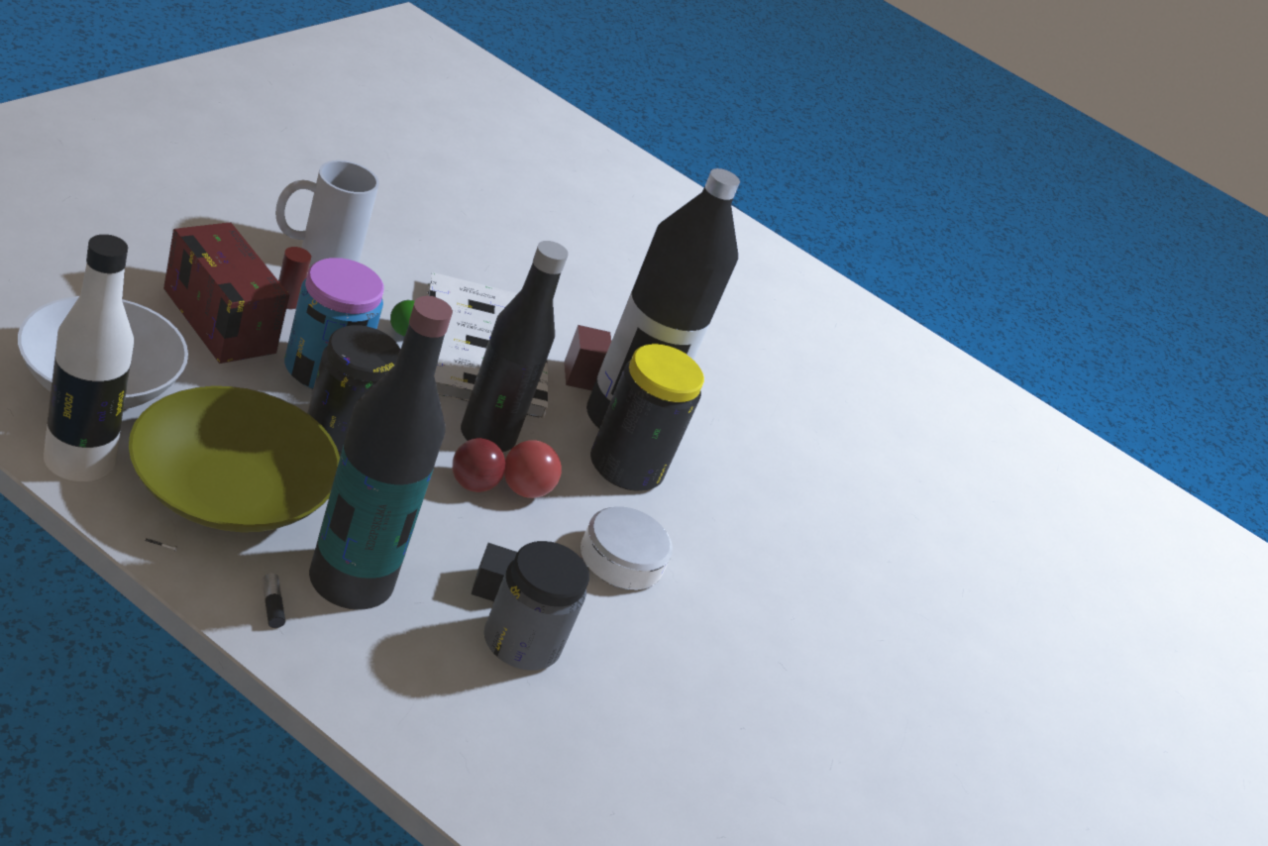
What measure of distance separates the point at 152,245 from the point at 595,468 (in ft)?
1.750

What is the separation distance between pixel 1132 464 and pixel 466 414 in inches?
35.58

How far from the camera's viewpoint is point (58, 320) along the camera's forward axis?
139.1cm

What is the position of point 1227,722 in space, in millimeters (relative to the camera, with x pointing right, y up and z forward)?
(624, -315, 1553)

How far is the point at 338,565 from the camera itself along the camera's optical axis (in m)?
1.250

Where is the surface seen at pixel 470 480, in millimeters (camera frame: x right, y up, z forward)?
(-157, -55, 1416)

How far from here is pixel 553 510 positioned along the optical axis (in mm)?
1462

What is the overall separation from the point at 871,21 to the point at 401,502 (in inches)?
183.96

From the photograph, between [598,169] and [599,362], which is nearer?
[599,362]

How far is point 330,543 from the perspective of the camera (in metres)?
1.245

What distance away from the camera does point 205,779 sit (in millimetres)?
2123

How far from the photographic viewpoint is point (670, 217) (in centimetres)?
147.1

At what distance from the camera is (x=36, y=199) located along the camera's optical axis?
5.163ft

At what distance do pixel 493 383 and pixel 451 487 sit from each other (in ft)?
0.360

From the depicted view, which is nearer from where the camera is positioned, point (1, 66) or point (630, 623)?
point (630, 623)

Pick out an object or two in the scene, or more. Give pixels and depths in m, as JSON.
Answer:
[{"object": "cylinder", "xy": [294, 272], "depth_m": 1.542}, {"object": "bottle", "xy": [383, 471], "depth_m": 1.182}]

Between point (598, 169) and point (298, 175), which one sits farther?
point (598, 169)

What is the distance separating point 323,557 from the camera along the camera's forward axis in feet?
4.131
